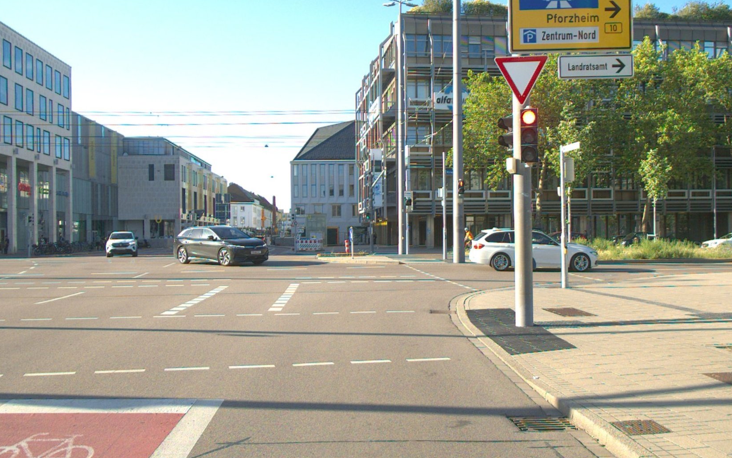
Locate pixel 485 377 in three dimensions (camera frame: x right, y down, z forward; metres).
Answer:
(1.27, 1.49, 7.57)

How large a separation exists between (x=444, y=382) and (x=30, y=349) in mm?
5387

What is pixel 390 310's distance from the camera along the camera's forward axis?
13.4 meters

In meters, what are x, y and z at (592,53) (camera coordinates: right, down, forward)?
(3.56, -2.62, 11.24)

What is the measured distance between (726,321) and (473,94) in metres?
56.7

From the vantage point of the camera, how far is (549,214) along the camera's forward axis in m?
71.6

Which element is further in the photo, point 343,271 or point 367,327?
point 343,271

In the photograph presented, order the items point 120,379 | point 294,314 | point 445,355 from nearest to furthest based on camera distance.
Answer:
point 120,379
point 445,355
point 294,314

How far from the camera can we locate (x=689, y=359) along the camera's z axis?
7.93m

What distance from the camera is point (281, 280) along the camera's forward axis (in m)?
21.2

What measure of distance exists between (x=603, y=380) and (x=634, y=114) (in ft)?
182

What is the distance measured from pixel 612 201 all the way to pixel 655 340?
61952mm

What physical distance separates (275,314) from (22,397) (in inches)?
262

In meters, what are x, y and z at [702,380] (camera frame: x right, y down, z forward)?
(3.25, 1.39, 6.87)

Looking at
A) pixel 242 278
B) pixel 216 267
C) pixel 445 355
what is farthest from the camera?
pixel 216 267

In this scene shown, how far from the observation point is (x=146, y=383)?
7094 millimetres

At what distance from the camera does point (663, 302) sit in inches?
549

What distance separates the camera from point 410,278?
72.3 ft

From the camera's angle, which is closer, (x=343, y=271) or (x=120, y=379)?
(x=120, y=379)

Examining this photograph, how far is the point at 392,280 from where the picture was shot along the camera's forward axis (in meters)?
21.2

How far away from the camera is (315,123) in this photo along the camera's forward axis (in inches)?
1468

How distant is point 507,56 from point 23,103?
72.8 meters
